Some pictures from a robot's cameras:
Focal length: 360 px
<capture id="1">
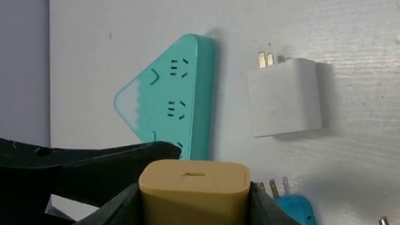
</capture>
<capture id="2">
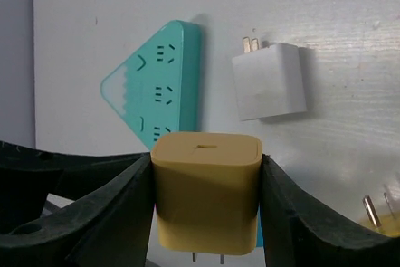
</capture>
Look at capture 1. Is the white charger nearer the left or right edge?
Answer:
right
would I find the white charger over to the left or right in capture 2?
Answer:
right
